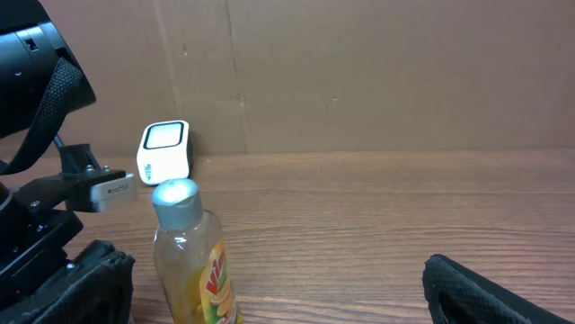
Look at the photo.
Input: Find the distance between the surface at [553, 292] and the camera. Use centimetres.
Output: 28.9
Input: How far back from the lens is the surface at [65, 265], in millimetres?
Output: 180
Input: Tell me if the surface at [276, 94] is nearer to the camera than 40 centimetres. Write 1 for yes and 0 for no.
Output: 0
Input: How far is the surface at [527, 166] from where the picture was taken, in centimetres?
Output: 51.5
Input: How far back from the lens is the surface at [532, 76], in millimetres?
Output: 525
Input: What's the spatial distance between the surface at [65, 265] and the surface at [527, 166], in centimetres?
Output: 66.4
